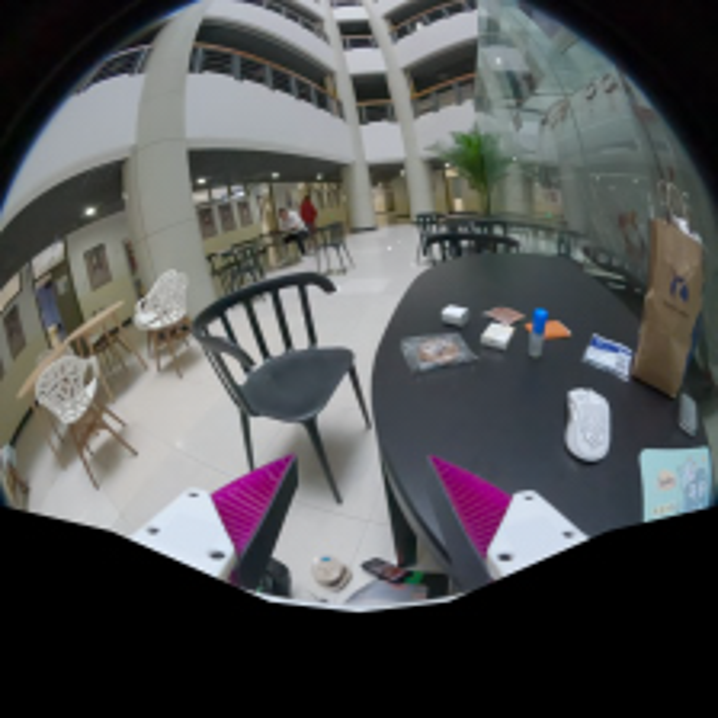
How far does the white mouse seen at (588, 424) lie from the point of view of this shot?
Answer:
Roughly 9.4 in.
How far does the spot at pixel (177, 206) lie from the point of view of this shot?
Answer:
Roughly 94.5 in.
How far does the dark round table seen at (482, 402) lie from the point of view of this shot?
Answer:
Roughly 13.7 in.
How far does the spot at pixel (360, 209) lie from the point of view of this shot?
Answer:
Roughly 276.9 in.
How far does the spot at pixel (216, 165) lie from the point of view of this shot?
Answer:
Roughly 141.8 in.
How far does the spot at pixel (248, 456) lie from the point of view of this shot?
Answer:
Roughly 43.0 in.
